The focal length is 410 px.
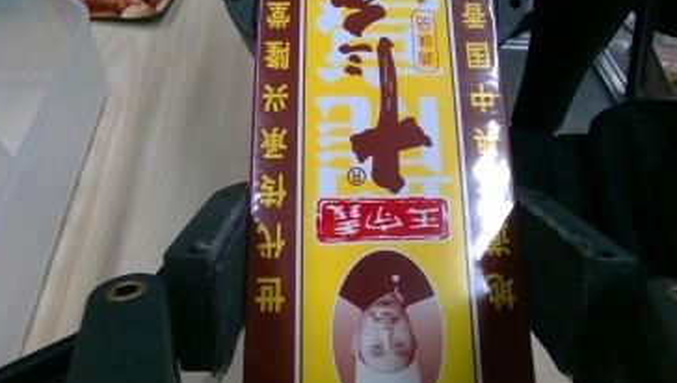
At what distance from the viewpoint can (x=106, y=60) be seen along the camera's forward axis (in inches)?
10.34

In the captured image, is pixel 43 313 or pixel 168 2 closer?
pixel 43 313

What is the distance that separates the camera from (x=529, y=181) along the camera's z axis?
0.32m

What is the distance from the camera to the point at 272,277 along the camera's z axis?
0.266ft

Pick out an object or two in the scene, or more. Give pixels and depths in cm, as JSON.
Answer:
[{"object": "box", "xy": [385, 149], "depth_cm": 8.7}]

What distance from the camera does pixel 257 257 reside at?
0.268ft

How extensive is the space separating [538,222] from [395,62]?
46 mm

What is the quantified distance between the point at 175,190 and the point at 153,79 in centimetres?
9.0

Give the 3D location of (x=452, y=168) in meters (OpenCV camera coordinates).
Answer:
(0.025, -0.005, 0.086)

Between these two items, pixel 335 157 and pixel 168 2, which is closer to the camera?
pixel 335 157

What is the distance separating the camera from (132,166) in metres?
0.22

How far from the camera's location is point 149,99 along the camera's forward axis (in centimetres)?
24.6

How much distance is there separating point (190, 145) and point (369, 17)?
6.38 inches

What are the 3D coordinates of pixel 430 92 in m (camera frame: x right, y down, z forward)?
(0.021, -0.022, 0.091)

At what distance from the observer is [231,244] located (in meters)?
0.07

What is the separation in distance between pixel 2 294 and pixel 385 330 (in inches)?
5.83

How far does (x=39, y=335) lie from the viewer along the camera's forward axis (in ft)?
0.55

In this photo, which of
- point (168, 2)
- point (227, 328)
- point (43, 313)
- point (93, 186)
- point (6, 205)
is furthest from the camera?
point (168, 2)
